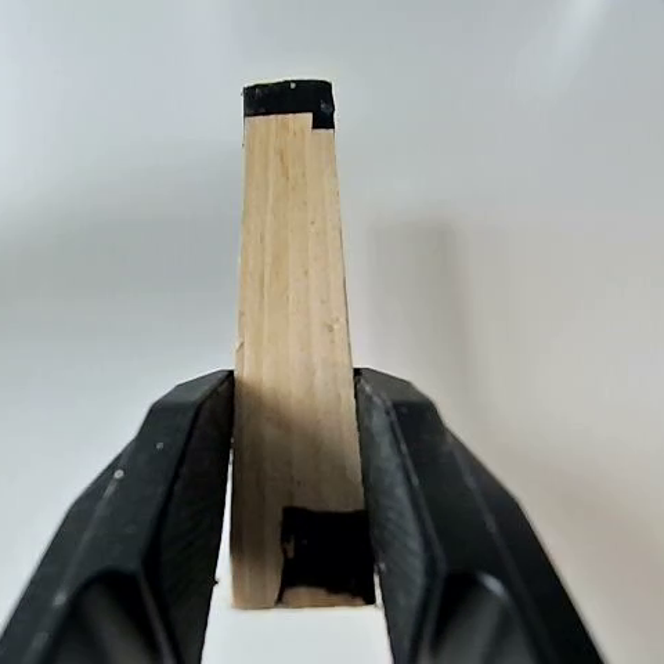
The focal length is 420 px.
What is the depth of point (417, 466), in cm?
6.2
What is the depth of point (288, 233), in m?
0.11
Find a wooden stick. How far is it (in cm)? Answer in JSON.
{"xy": [295, 457], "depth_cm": 8.9}
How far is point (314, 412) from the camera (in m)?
0.09
